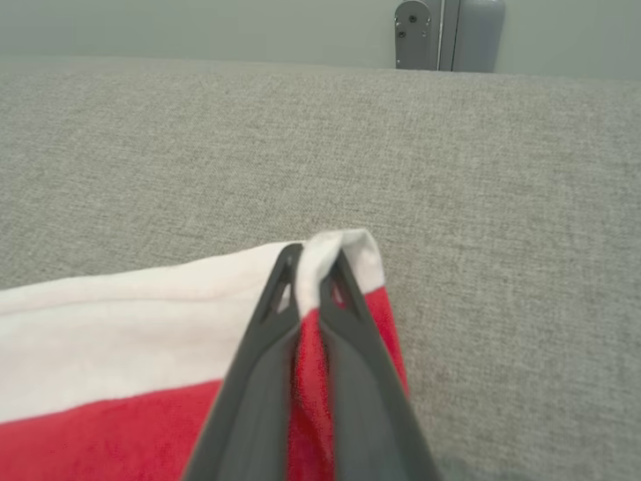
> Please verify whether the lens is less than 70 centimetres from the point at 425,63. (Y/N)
Y
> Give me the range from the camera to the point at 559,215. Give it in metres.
0.141 metres.
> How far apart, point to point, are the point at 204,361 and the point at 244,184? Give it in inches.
About 2.9 inches.
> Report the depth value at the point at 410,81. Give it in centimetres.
19.3 centimetres, roughly.
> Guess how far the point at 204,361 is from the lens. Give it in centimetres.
The depth is 11.1 centimetres.
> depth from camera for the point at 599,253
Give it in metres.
Depth: 0.131 metres.
